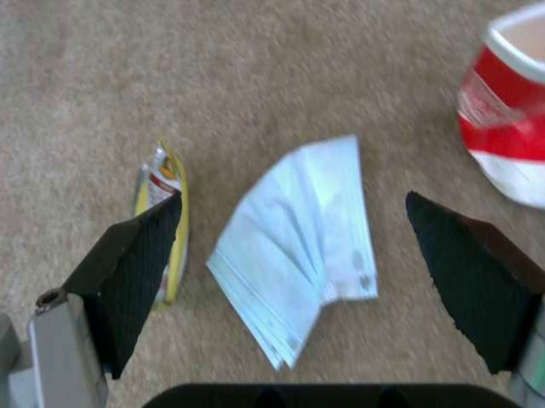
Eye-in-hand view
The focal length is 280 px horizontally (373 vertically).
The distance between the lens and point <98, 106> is 29.1 cm.
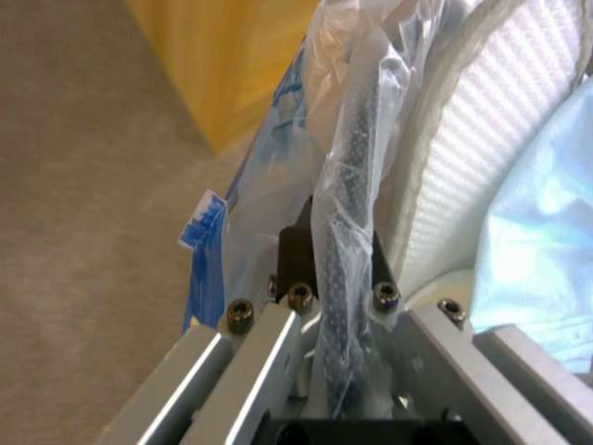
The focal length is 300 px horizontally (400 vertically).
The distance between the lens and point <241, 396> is 6.7 cm.
